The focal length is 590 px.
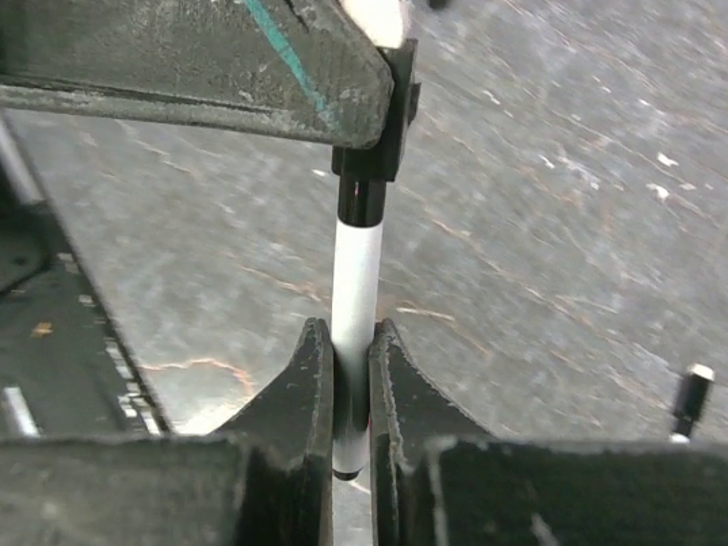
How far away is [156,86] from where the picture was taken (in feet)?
0.304

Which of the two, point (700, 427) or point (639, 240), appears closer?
point (700, 427)

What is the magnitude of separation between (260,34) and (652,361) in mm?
317

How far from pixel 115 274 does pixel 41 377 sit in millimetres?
74

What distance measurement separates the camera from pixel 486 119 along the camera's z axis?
397mm

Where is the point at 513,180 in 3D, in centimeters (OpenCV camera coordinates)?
(9.7, -6.0, 37.9)

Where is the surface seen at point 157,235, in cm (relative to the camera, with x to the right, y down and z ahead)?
(-13.4, -2.5, 37.8)

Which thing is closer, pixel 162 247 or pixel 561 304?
pixel 561 304

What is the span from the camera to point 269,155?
0.396 metres

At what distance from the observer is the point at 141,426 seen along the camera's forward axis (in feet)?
1.098

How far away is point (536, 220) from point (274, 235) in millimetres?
166

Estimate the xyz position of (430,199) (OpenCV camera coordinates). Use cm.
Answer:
(4.3, -4.7, 37.7)

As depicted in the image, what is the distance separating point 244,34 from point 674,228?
0.346 metres

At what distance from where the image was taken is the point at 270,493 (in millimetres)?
38

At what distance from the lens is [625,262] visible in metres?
0.355

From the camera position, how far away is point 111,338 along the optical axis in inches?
13.94

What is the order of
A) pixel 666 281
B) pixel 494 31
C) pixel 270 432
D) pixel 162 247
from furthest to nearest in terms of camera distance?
pixel 494 31, pixel 162 247, pixel 666 281, pixel 270 432

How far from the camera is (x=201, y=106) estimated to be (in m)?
0.090

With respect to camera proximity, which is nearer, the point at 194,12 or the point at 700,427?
the point at 194,12

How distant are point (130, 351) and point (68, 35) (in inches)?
11.33

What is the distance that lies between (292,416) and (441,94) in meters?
0.358

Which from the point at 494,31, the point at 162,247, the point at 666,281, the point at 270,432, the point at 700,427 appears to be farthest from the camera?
the point at 494,31

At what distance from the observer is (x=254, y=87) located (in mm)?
89
